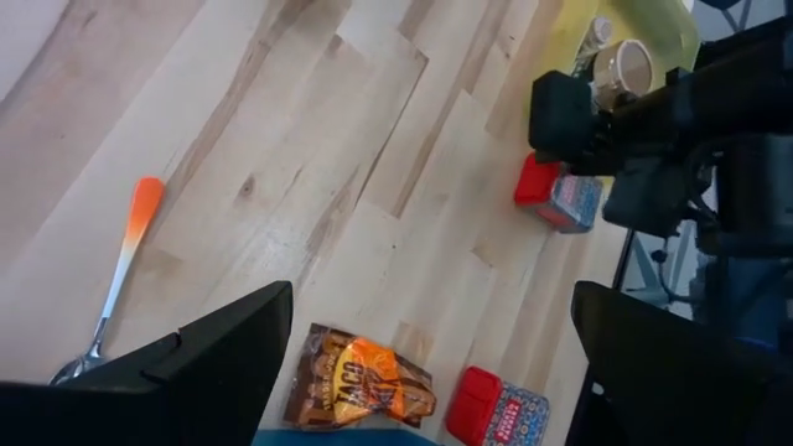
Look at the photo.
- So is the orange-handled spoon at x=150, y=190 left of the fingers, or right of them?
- Left
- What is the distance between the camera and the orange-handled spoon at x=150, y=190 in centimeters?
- About 26.9 cm
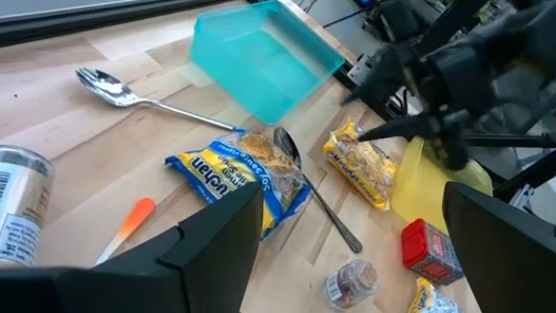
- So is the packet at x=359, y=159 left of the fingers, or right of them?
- Right
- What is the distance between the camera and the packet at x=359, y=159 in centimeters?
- About 53.3 cm
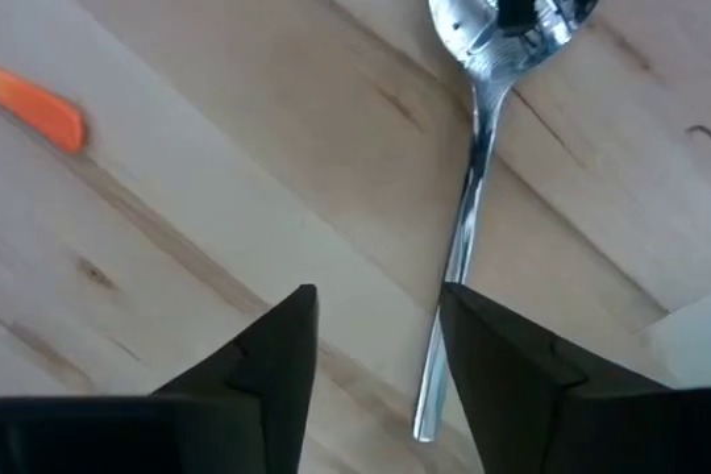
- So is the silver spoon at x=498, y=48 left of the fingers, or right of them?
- Right
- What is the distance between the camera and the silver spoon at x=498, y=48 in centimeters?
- About 10.7 cm
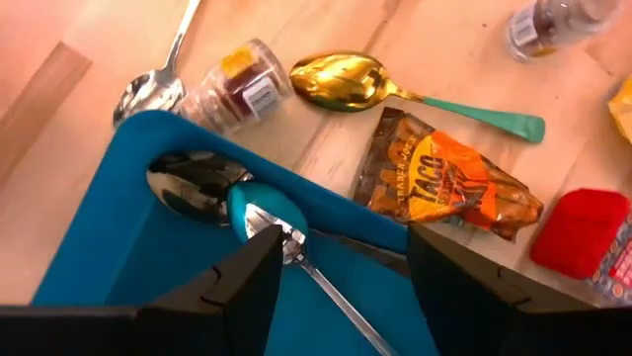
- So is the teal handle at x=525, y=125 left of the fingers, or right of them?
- Right
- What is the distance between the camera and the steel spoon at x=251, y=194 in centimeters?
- About 16.7 cm
